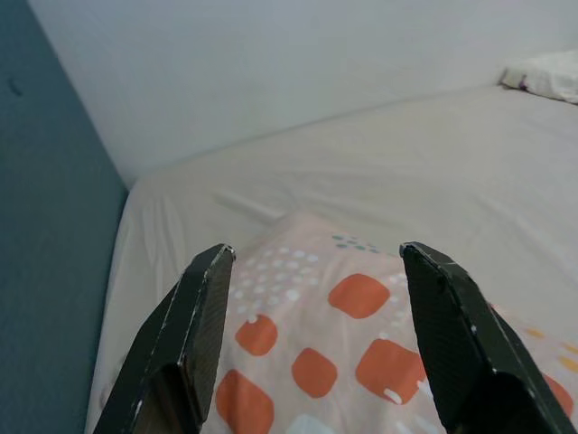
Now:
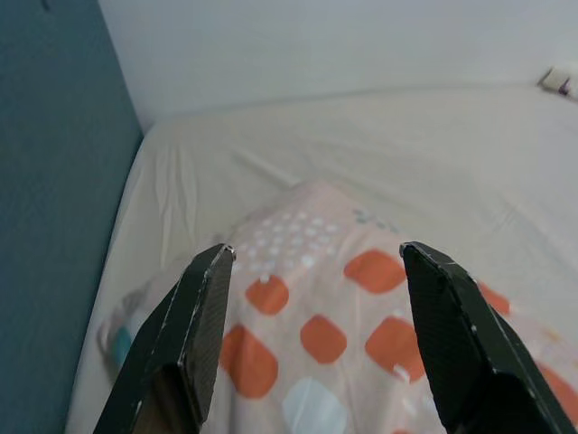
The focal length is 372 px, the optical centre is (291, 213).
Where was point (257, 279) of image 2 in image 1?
[246, 321]
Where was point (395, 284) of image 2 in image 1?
[378, 305]
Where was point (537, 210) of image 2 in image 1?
[515, 206]
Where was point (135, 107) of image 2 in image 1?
[116, 166]
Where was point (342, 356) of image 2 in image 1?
[334, 387]
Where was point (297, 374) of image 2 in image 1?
[292, 412]
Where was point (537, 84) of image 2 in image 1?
[498, 84]
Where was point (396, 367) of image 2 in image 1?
[387, 391]
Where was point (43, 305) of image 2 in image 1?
[40, 379]
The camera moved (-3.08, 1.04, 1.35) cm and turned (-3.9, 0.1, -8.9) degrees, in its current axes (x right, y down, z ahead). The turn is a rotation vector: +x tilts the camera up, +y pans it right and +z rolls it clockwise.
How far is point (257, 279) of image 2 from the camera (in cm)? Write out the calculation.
Match in image 1: (246, 321)
Lens distortion: small
Without the rotation = (246, 321) rotated by (3.9, -0.1, 8.9) degrees = (232, 286)
Disparity in x = 232 − 257 = -25 px
Pixels from centre = 232 − 291 = -59 px
Depth = (focal length × move right − pixels from centre × move ahead) ÷ disparity = (372 × (-3.08) − (-59) × 1.35) ÷ (-25) = (-1145.76 − (-79.65)) ÷ (-25) = -1066.11 ÷ (-25) = 42.6 cm
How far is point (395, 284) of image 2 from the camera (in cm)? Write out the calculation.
Match in image 1: (378, 305)
Lens distortion: small
Without the rotation = (378, 305) rotated by (3.9, -0.1, 8.9) degrees = (363, 291)
Disparity in x = 363 − 395 = -32 px
Pixels from centre = 363 − 291 = 72 px
Depth = (focal length × move right − pixels from centre × move ahead) ÷ disparity = (372 × (-3.08) − 72 × 1.35) ÷ (-32) = (-1145.76 − 97.2) ÷ (-32) = -1242.96 ÷ (-32) = 38.8 cm
